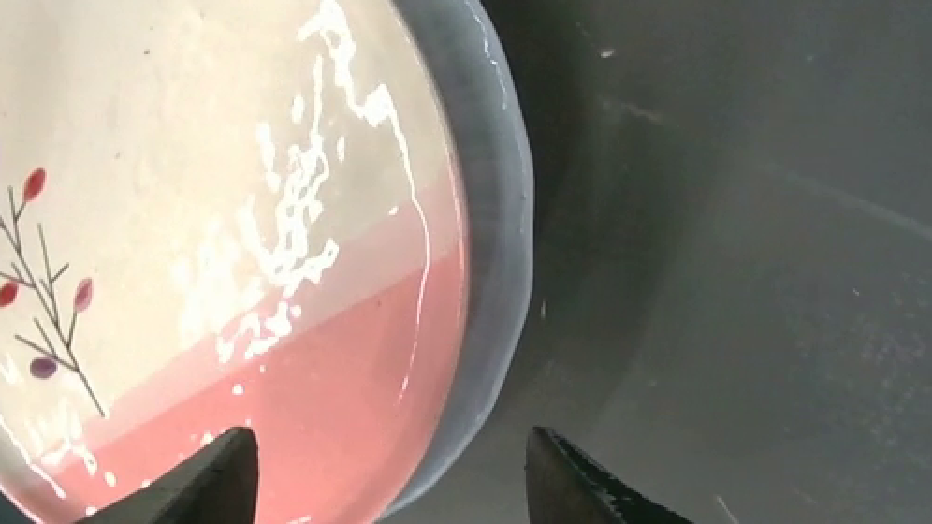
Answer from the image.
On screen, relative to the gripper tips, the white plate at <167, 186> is higher.
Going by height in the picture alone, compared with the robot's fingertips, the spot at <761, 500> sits lower.
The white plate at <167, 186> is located 10.3 cm from the end effector's fingertips.
